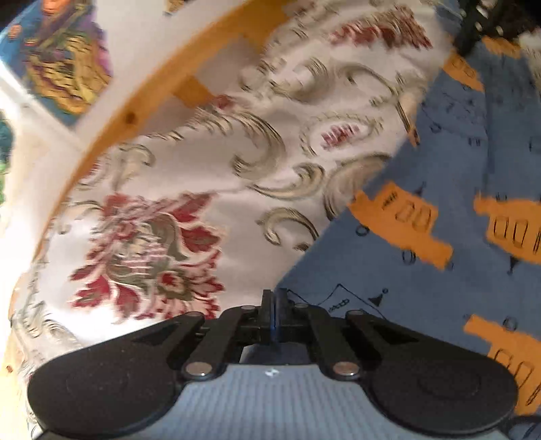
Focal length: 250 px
Is it the surface at (134, 131) or the surface at (244, 279) that's farther from the camera?
Answer:
Between the surface at (134, 131) and the surface at (244, 279), the greater distance from the camera belongs to the surface at (134, 131).
Is it the surface at (275, 137) or the surface at (104, 326) that's farther from the camera?
Answer:
Between the surface at (275, 137) and the surface at (104, 326), the greater distance from the camera belongs to the surface at (275, 137).
Is it the surface at (100, 221) or the surface at (434, 150) that's farther from the camera?
Answer:
Between the surface at (100, 221) and the surface at (434, 150), the greater distance from the camera belongs to the surface at (100, 221).
For this image, determine the depth of the surface at (203, 327). Use mm.
Answer:
The surface at (203, 327) appears at a camera distance of 84 millimeters.
Distance, the surface at (104, 326) to the surface at (203, 327)? Use mm.
Answer:
Between the surface at (104, 326) and the surface at (203, 327), the distance is 133 millimeters.
Any idea how far the surface at (434, 150) is from the surface at (275, 137)? Use mm.
Answer:
The straight-line distance between the surface at (434, 150) and the surface at (275, 137) is 143 millimeters.
